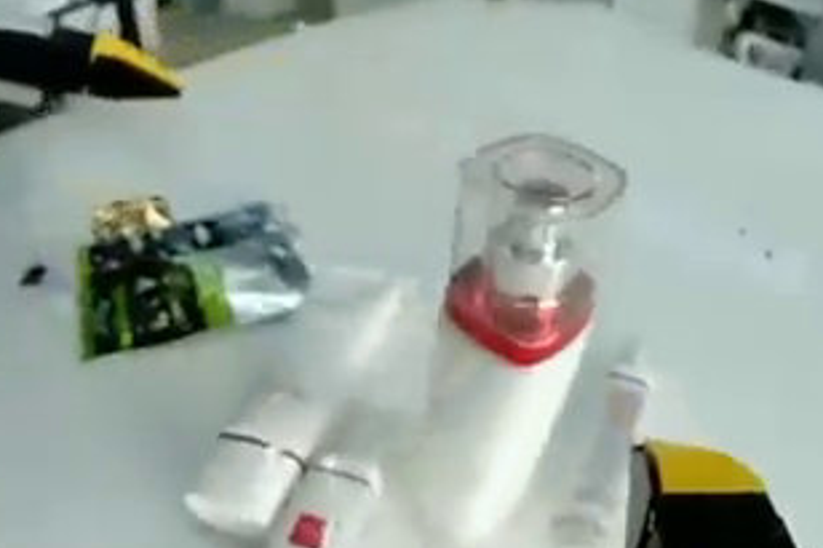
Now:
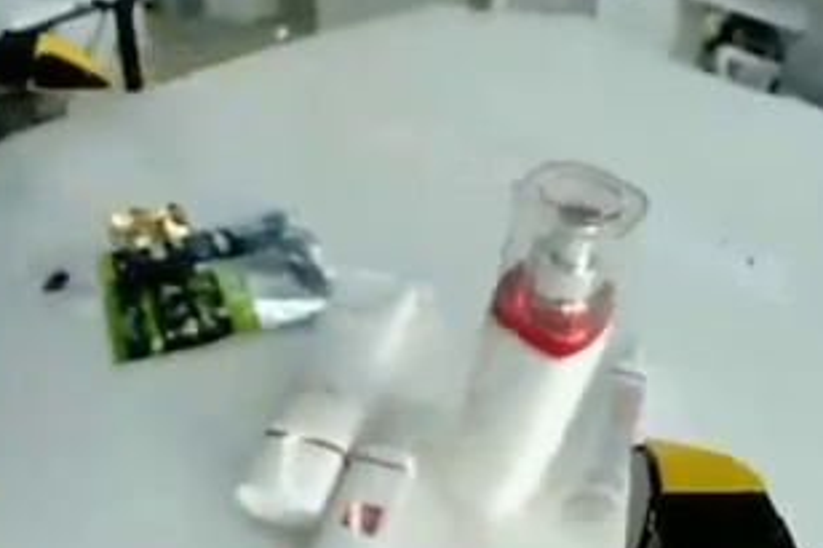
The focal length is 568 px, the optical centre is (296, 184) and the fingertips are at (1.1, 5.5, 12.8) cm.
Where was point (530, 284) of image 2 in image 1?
[489, 280]
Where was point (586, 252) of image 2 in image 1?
[553, 238]
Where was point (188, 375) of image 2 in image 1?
[155, 373]
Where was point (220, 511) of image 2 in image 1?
[176, 518]
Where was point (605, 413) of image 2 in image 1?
[597, 423]
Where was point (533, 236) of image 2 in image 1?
[488, 224]
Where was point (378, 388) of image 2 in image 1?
[344, 392]
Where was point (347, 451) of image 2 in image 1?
[305, 459]
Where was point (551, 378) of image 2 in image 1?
[522, 386]
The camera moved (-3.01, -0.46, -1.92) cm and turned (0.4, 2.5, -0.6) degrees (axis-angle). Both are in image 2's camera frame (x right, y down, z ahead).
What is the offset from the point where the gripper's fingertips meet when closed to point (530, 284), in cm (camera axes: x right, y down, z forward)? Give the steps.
Match in image 1: (489, 280)
Lens distortion: too large to triangulate
Depth by eye ≈ 17.6 cm
Right of the camera ≈ 7.8 cm
Down from the camera ≈ 3.3 cm
Offset = (right, down, depth) - fingertips = (7.8, 3.3, 17.6) - (1.1, 5.5, 12.8) = (6.7, -2.2, 4.8) cm
Would closing now pinch that exact spot? no
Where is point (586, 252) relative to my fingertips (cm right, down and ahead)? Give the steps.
Match in image 1: (553, 238)
Lens distortion: too large to triangulate
Depth by eye ≈ 16.2 cm
Right of the camera ≈ 9.2 cm
Down from the camera ≈ 2.1 cm
Offset = (right, down, depth) - fingertips = (9.2, 2.1, 16.2) - (1.1, 5.5, 12.8) = (8.1, -3.4, 3.4) cm
Would closing now pinch that exact spot? no
